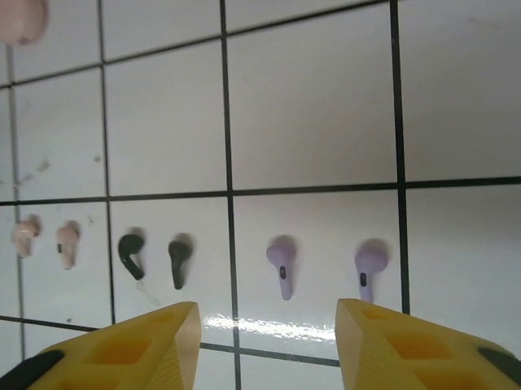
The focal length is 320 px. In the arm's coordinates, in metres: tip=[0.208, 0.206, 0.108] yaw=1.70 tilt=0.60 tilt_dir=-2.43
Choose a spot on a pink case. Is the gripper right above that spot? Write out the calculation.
Pink case: pixel (20, 20)
Going straight down, the gripper lands at: (327, 262)
Error right in the image ≈ -0.222 m
Error up in the image ≈ 0.179 m
Image right, in the arm's axes = (cos(yaw), sin(yaw)) = (cos(1.70), sin(1.70)) = (-0.129, 0.992)
Image up, in the arm's axes = (-sin(yaw), cos(yaw)) = (-0.992, -0.129)
Move = error right · image right + error up · image up = -0.222 · (-0.129, 0.992) + 0.179 · (-0.992, -0.129) = (-0.149, -0.243) m
Goal = tip + move = (0.208, 0.206) + (-0.149, -0.243) = (0.059, -0.037) m
Distance to move = √((-0.149)² + (-0.243)²) = 0.285 m
Lined up (within 0.02 m)? 0.285 ≥ 0.02, so no
